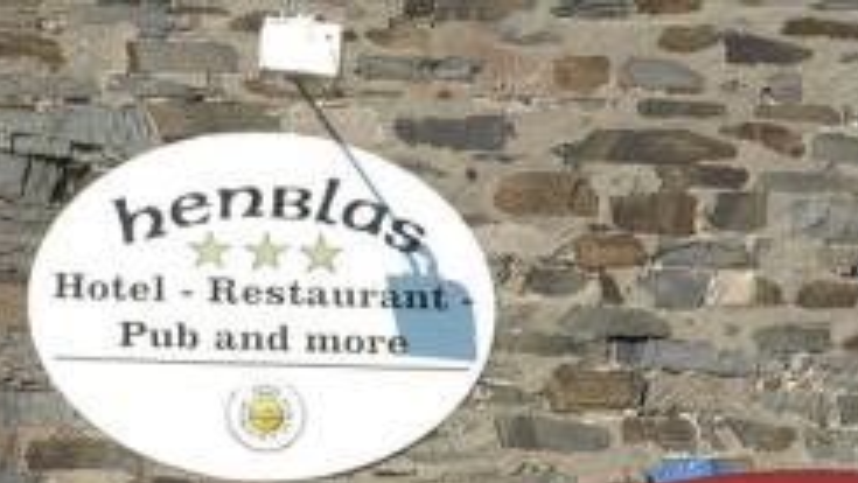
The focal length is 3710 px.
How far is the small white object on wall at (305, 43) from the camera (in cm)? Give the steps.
Edge pixels: (257, 47), (342, 47)
Actual size ≈ 24.8 cm
Size in the image = 342 − 257 = 85 px
Distance from the camera = focal length × actual size ÷ size in the image = 3710 × 24.8 ÷ 85 = 1082.4 cm
